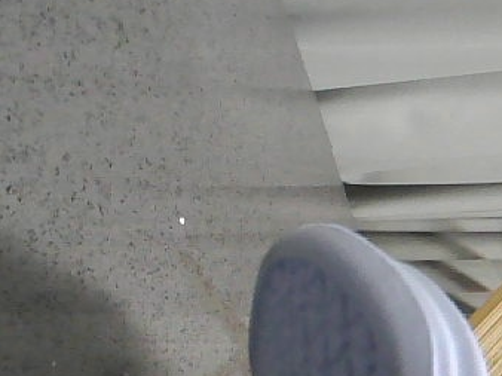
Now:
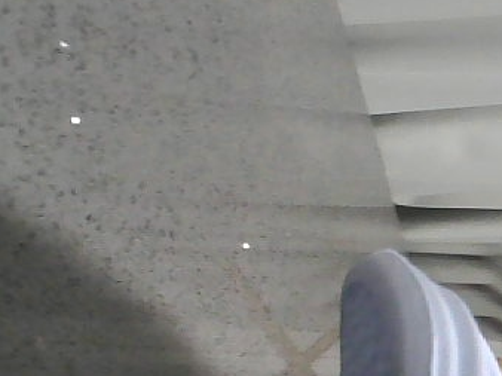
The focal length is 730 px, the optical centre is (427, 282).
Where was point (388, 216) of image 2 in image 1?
[336, 192]
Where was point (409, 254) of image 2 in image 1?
[362, 234]
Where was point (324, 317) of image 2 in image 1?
hidden
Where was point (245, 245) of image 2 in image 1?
[182, 220]
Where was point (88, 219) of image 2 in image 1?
[8, 190]
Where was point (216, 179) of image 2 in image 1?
[147, 151]
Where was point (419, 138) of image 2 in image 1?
[365, 113]
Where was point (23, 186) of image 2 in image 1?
out of view
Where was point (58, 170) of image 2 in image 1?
out of view
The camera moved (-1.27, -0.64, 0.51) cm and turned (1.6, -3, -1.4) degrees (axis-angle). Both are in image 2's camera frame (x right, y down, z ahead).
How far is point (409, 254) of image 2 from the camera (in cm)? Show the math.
Same point in image 1: (362, 234)
Lens distortion: small
Without the rotation = (362, 234) rotated by (-1.6, 3, 1.4) degrees = (401, 253)
Parallax in x = 401 − 409 = -8 px, too small to triangulate
Depth by eye ≈ 113.1 cm
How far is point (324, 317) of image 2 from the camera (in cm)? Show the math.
Same point in image 1: hidden, so can't triangulate
Depth by eye ≈ 63.3 cm
